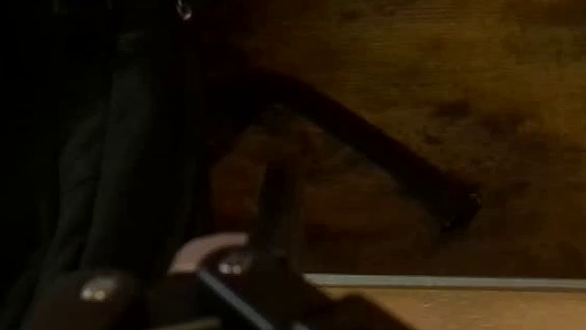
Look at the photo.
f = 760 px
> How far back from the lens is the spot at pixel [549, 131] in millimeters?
About 451 millimeters.
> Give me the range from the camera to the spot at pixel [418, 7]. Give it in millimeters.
443 millimeters, roughly.
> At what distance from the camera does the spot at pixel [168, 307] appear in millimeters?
Roughly 116 millimeters from the viewpoint.
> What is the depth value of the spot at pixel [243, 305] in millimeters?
107 millimeters, roughly.
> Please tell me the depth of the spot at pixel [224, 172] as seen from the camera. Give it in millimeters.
It's 510 millimeters away.
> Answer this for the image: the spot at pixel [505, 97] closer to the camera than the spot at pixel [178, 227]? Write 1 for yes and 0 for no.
0
